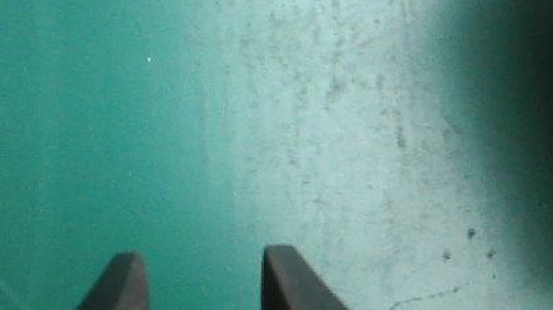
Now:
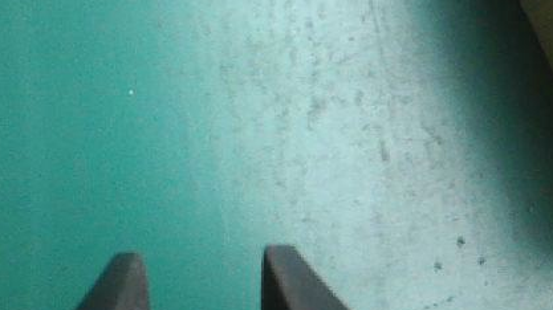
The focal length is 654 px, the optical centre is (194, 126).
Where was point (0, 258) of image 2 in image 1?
[8, 217]
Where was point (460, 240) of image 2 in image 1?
[471, 232]
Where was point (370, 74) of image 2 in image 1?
[393, 59]
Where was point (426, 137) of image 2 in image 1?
[445, 125]
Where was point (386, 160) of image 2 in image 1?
[402, 147]
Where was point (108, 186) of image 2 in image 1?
[120, 152]
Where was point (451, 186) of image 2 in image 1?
[466, 177]
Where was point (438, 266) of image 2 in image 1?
[446, 256]
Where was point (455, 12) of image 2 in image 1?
[485, 1]
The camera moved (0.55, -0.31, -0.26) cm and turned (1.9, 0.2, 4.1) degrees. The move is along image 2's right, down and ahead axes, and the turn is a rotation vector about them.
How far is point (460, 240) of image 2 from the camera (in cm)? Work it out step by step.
Match in image 1: (471, 232)
Lens distortion: small
Corrected for the turn = (471, 232) rotated by (-1.9, -0.2, -4.1) degrees = (477, 234)
Shift in x = 477 - 460 = 17 px
Pixels from centre = 477 - 194 = 283 px
Depth = (focal length * move right - pixels from centre * move ahead) / shift = (654 * 0.55 - 283 * (-0.26)) / 17 = (359.7 - (-73.58)) / 17 = 433.28 / 17 = 25.5 cm
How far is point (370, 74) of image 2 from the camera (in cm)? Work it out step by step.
Match in image 1: (393, 59)
Lens distortion: small
Corrected for the turn = (393, 59) rotated by (-1.9, -0.2, -4.1) degrees = (385, 67)
Shift in x = 385 - 370 = 15 px
Pixels from centre = 385 - 194 = 191 px
Depth = (focal length * move right - pixels from centre * move ahead) / shift = (654 * 0.55 - 191 * (-0.26)) / 15 = (359.7 - (-49.66)) / 15 = 409.36 / 15 = 27.3 cm
